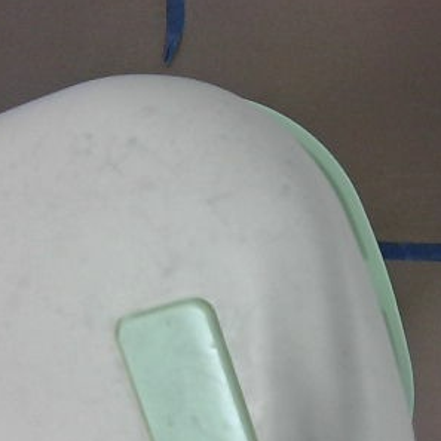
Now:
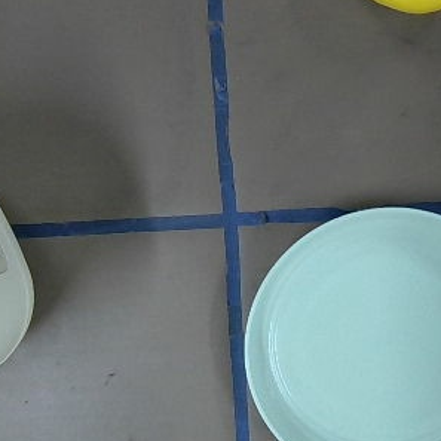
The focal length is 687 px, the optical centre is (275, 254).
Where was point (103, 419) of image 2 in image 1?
out of view
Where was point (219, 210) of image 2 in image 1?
out of view
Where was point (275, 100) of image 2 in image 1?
out of view
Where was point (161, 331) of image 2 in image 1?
out of view
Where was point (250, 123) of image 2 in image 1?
out of view
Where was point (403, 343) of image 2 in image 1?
out of view
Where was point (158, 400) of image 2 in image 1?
out of view
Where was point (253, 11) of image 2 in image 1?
out of view
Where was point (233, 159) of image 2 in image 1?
out of view
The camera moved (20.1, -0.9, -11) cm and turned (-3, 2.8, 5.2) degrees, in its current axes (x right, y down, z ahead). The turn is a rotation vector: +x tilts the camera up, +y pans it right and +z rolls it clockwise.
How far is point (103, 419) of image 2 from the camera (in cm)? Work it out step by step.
Match in image 1: out of view, so can't triangulate
Depth ≈ 51.8 cm
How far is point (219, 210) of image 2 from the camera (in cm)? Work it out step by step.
Match in image 1: out of view, so can't triangulate
Depth ≈ 49.2 cm
